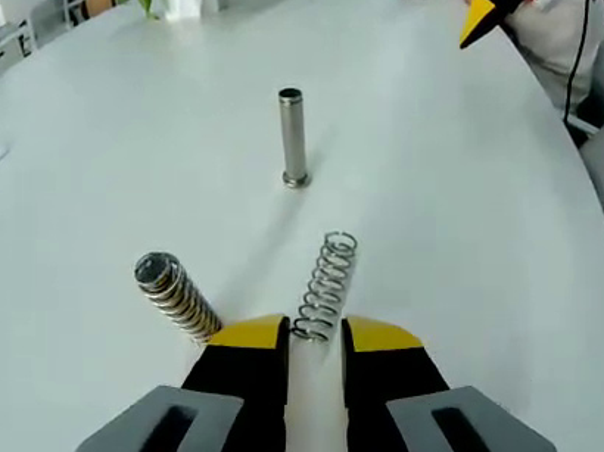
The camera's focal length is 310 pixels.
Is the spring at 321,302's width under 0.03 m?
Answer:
Yes.
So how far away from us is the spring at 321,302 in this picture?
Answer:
5.1 in.
